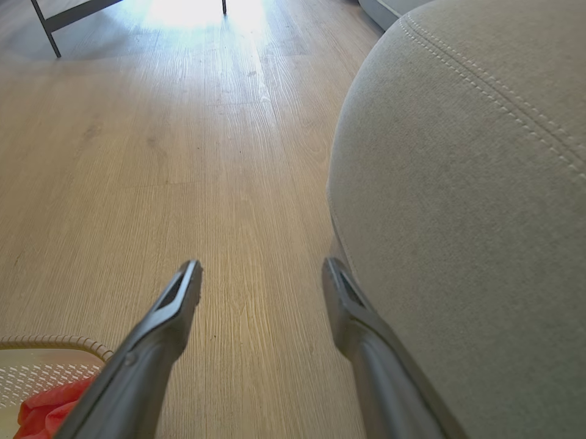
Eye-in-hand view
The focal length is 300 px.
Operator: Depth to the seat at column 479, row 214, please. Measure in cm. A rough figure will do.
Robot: 17
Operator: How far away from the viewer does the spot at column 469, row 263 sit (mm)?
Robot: 173
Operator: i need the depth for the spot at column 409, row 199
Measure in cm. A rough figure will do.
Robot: 22
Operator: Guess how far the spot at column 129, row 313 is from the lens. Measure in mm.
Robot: 406
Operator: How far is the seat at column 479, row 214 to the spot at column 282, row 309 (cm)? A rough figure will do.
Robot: 31
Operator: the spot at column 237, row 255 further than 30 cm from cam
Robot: yep
